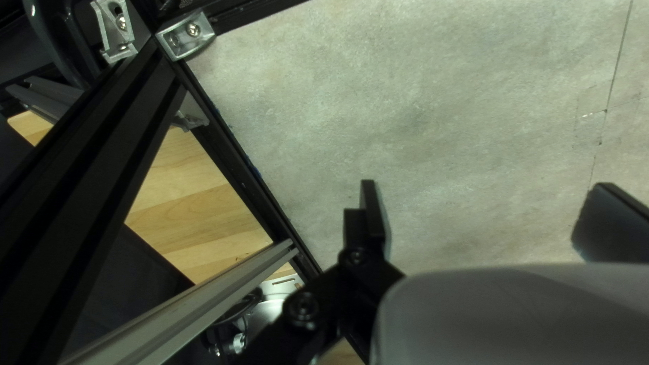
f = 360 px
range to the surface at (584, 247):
0.14 m
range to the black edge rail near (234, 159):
0.30 m
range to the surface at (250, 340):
0.48 m
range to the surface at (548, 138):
0.33 m
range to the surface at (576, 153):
0.34 m
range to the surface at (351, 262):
0.11 m
